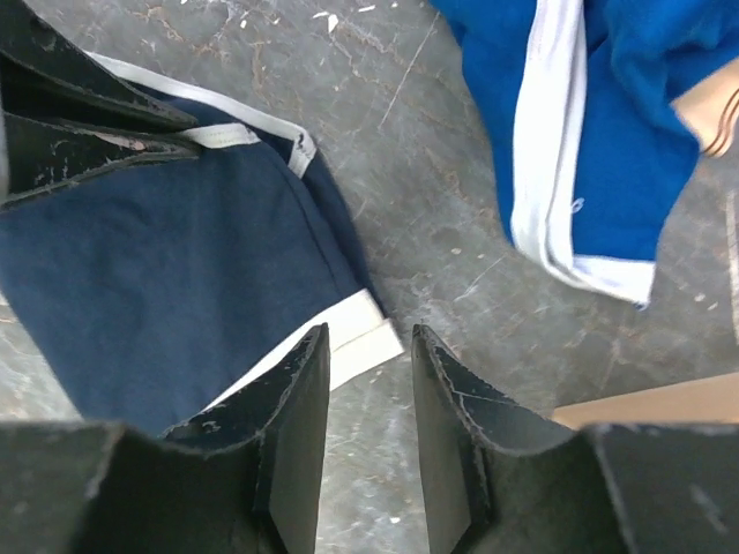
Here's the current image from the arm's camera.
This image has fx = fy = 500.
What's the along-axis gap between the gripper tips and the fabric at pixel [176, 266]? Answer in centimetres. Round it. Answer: 7 cm
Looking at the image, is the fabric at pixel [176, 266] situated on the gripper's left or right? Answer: Left
